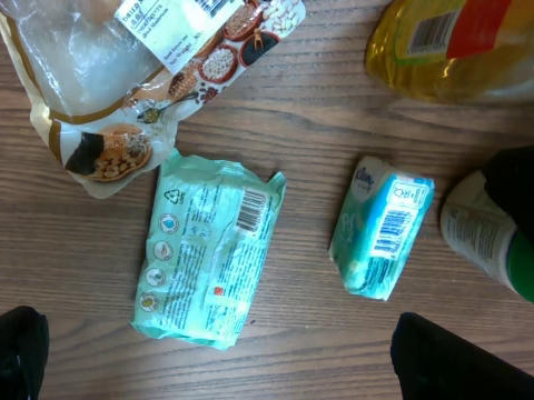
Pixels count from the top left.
width across the tissue pack near (381,227) (m):
0.05
the tissue pack near (381,227) real-world length (m):
0.07
camera range to the yellow bottle near (462,45) (m):
0.13
depth to the tissue pack near (381,227) (m):
0.19
the green packet near (210,250) depth from viewpoint (m):
0.23
